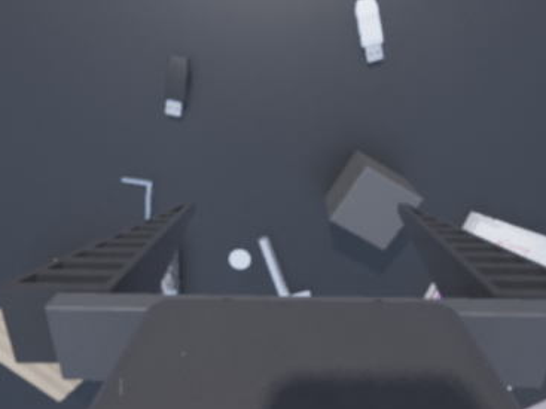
**Question:** Assess if the hex key located at column 275, row 269 is at a larger distance from the camera than the block located at column 369, row 200. True or false?
**Answer:** True

**Question:** How far back from the lens is the USB stick located at column 369, row 29 (centimeters)?
**Answer:** 27.6

**Question:** Please compute the straight-line distance between the block located at column 369, row 200 and pixel column 496, row 235. Give it in centimeters.
**Answer:** 13.7

**Question:** The coin located at column 240, row 259 is how far from the camera (centimeters)?
**Answer:** 36.9

**Question:** please estimate depth for pixel column 496, row 235
Give it in centimeters.
**Answer:** 33.0

**Question:** Pixel column 134, row 34 is how far from the camera (centimeters)?
**Answer:** 29.7

**Question:** The USB stick located at column 369, row 29 from the coin located at column 240, row 259, distance (centimeters)?
**Answer:** 23.5

